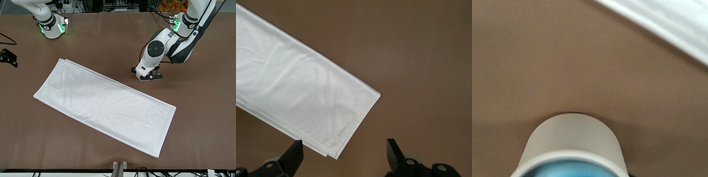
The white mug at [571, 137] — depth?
The estimated depth of the white mug at [571, 137] from the camera is 21.9 cm.

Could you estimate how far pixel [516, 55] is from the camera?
Pixel [516, 55] sits 26.0 cm from the camera.

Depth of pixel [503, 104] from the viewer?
Pixel [503, 104] lies at roughly 27.2 cm from the camera.

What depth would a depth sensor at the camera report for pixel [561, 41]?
The z-distance from the camera to pixel [561, 41] is 25.7 cm.

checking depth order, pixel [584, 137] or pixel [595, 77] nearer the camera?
Of pixel [584, 137] and pixel [595, 77], the camera is closer to pixel [584, 137].

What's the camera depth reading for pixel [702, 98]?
In camera coordinates, pixel [702, 98] has a depth of 27.1 cm.

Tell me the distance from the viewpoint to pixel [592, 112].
Relative to the camera, pixel [592, 112] sits at a depth of 27.4 cm.

